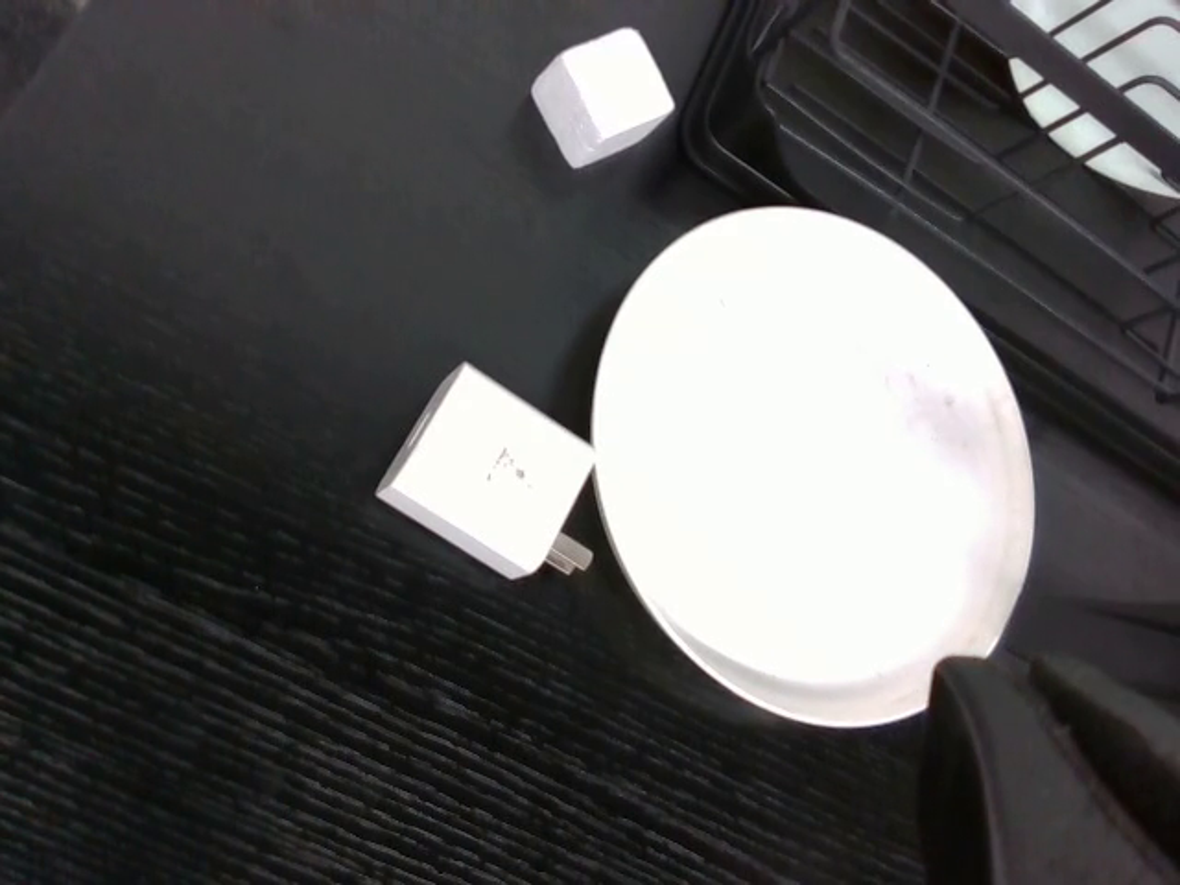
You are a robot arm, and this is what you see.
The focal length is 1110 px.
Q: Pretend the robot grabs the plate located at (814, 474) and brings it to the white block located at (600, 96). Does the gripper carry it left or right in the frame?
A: Left
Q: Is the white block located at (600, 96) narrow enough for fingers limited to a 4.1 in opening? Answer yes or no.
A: Yes
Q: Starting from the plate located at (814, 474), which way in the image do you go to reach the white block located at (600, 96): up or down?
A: Up
